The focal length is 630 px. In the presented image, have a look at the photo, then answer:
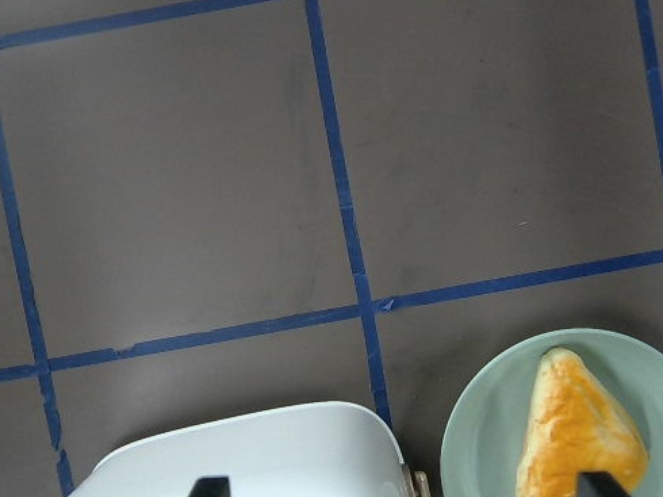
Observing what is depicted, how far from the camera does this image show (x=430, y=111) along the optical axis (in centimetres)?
45.9

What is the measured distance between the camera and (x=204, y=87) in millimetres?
464

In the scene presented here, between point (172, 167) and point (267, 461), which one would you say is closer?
point (267, 461)

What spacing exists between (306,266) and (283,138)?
0.313 feet

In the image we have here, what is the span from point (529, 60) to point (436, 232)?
14.3 cm

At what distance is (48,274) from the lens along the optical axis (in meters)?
0.474

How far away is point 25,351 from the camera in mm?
477

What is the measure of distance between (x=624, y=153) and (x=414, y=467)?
0.928 feet

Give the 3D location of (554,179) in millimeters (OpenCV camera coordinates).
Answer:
(165, -51, 458)

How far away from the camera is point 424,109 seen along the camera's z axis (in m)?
0.459

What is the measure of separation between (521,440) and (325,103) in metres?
0.291

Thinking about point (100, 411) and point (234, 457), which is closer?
point (234, 457)

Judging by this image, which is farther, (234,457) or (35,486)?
(35,486)

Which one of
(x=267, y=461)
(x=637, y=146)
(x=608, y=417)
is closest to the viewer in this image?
(x=267, y=461)

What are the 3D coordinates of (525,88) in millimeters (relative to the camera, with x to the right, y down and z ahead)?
(143, -117, 456)

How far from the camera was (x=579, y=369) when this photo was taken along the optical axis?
1.416ft

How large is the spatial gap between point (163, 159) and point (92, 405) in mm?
193

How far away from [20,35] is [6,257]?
163mm

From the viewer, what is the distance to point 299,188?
46.5 cm

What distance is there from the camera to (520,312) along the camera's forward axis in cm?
46.3

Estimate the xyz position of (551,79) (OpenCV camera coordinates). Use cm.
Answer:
(16.1, -12.4, 45.5)

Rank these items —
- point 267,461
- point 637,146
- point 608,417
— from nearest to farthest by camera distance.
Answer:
1. point 267,461
2. point 608,417
3. point 637,146

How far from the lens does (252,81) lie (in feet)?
1.518
